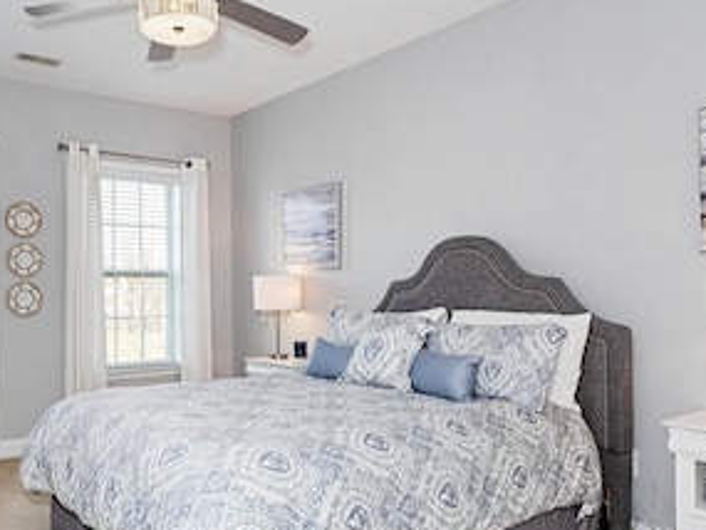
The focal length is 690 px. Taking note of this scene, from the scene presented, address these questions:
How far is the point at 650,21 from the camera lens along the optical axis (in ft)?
12.1

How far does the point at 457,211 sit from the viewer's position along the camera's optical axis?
14.8 ft

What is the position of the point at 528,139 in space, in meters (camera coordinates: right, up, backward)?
(0.96, 0.70, -4.15)

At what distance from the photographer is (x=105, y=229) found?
5591 mm

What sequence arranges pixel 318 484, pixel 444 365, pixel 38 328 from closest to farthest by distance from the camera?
pixel 318 484, pixel 444 365, pixel 38 328

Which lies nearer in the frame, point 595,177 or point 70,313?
point 595,177

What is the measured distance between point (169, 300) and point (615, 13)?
399 cm

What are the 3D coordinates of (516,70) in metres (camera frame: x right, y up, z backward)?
(0.90, 1.11, -4.21)

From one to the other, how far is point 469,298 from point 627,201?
1.00 m

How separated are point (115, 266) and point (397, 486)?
12.8ft

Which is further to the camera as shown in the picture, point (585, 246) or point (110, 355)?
point (110, 355)

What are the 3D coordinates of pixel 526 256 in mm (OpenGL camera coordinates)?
(948, 42, -4147)

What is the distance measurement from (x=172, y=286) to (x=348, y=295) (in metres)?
1.72

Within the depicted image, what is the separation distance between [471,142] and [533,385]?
5.51 feet

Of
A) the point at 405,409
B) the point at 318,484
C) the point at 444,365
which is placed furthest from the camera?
the point at 444,365

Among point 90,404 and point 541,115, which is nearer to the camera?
point 90,404

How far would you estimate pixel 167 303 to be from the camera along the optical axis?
596cm

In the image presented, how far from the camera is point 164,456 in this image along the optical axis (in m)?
2.39

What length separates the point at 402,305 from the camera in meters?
4.60

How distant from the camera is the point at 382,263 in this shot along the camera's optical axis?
5.01 m

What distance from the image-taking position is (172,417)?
2799 mm

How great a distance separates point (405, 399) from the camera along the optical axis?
10.8 feet

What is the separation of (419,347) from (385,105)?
1961 millimetres
